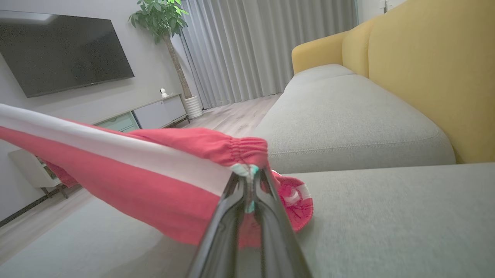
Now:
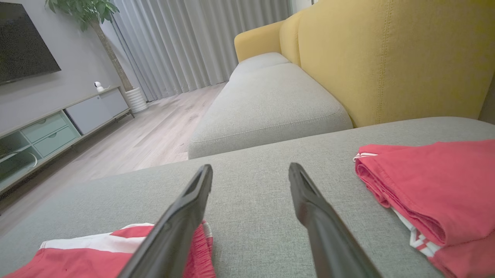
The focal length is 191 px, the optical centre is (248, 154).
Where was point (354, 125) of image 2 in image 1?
[457, 155]
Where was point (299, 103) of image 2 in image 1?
[379, 121]
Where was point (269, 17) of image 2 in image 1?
[331, 30]
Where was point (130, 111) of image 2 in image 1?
[186, 116]
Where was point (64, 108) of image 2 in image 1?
[132, 109]
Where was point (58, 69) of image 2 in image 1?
[132, 76]
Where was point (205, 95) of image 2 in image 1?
[256, 105]
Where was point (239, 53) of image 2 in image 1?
[295, 65]
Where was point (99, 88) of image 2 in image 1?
[163, 95]
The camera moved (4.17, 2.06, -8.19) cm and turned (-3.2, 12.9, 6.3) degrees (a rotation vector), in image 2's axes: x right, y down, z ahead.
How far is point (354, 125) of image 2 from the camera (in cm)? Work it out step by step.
In image 1: (457, 155)
Lens distortion: too large to triangulate
Depth: about 60.6 cm
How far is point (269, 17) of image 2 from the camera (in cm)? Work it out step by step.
In image 1: (331, 30)
Lens distortion: small
Corrected for the turn = (331, 30) rotated by (3.2, -12.9, -6.3) degrees = (272, 17)
Disparity in x = 272 - 269 = 3 px, too small to triangulate
Depth: about 307.6 cm
